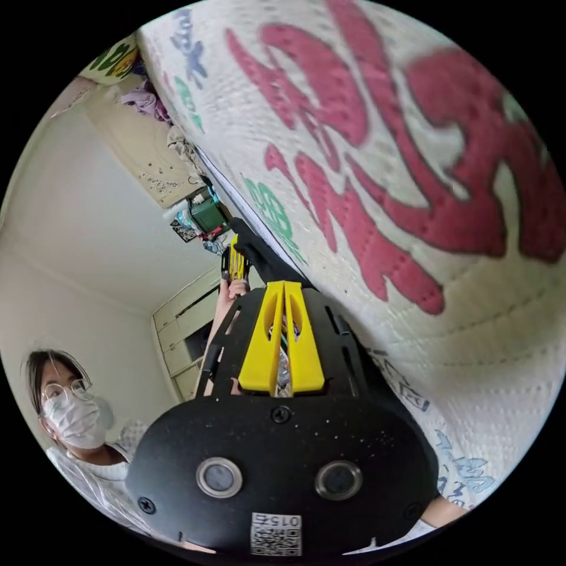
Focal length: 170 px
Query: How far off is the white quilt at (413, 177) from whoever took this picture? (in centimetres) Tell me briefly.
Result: The depth is 2.8 cm.
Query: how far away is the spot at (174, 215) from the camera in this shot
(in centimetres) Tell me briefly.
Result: It's roughly 181.0 cm from the lens.
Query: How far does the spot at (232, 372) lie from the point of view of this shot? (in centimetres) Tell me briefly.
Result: Roughly 6.3 cm from the viewpoint.
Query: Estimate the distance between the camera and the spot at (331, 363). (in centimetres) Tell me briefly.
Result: Looks like 6.7 cm.
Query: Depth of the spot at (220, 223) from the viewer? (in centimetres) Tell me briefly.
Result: The camera is 206.6 cm from the spot at (220, 223).
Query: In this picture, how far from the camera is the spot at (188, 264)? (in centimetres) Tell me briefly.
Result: It's roughly 269.3 cm from the lens.
